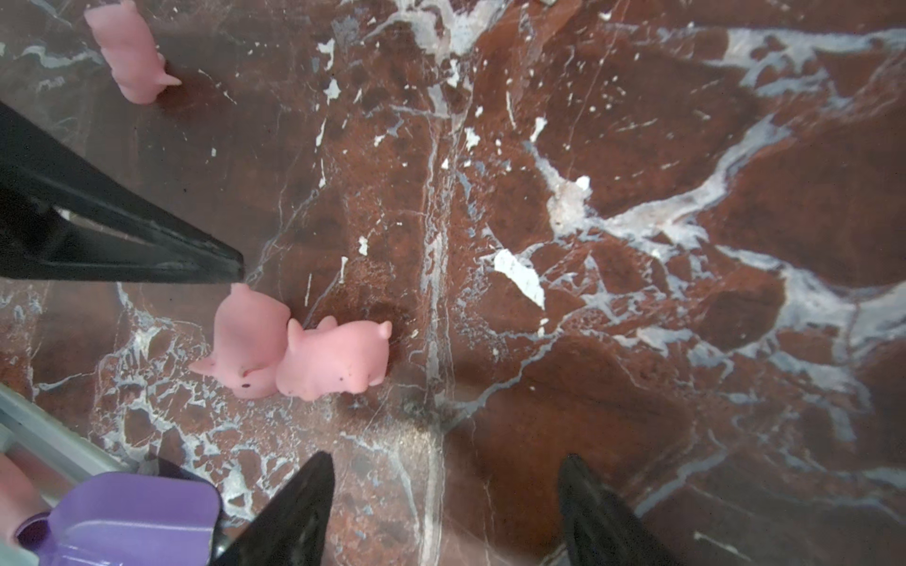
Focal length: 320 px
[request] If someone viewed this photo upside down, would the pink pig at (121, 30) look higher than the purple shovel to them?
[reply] no
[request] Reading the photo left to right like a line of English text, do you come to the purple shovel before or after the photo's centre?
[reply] before
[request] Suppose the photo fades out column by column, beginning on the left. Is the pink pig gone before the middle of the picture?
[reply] yes
